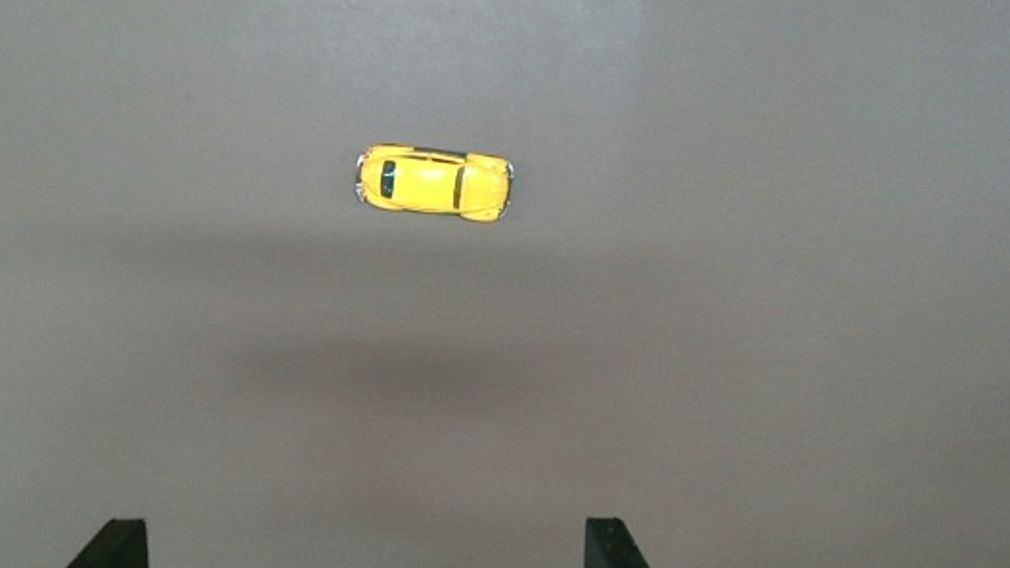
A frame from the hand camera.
Query: 4 inches wide hole, the yellow car pass or not
Result: Yes.
Query: Can you tell how far the yellow car is from the camera in inches? No need to be exact.
Result: Approximately 20 inches.
Query: How long is the yellow car, as best you can tell in inches? No need to be exact.
Result: Approximately 4 inches.
